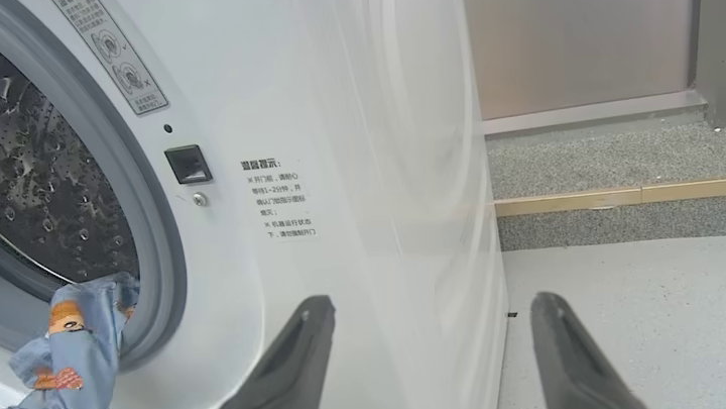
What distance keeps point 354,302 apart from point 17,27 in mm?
244

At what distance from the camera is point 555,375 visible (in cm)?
8.5

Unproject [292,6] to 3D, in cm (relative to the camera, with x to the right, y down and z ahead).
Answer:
(-3.2, -9.2, 24.2)

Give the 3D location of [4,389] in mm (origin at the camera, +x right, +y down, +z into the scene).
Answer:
(-360, 187, 527)

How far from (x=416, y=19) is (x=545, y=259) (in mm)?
668

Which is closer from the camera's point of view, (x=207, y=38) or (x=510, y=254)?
(x=207, y=38)

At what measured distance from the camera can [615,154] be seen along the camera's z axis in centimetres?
101.0

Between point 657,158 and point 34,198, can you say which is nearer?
point 34,198

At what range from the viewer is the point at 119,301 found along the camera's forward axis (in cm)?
44.0

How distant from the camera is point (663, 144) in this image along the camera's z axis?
3.229 feet

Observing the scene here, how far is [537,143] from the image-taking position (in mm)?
1135

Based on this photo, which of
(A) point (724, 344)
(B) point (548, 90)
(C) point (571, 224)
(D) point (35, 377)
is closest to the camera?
(D) point (35, 377)

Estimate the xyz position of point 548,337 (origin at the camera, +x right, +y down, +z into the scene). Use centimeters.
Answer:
(3.6, 2.6, 9.1)

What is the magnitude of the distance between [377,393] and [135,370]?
9.52 inches

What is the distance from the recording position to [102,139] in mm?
324

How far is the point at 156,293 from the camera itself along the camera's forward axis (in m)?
0.388

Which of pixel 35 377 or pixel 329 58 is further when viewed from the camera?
pixel 35 377

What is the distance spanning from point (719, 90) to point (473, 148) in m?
0.725

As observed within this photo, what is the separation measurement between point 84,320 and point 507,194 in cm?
75.9

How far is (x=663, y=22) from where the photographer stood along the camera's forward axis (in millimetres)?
1017

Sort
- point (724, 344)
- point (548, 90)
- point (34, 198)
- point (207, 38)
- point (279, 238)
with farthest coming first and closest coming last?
point (548, 90) > point (724, 344) > point (34, 198) > point (279, 238) > point (207, 38)

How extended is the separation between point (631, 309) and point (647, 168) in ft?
1.058

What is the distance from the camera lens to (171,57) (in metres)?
0.264
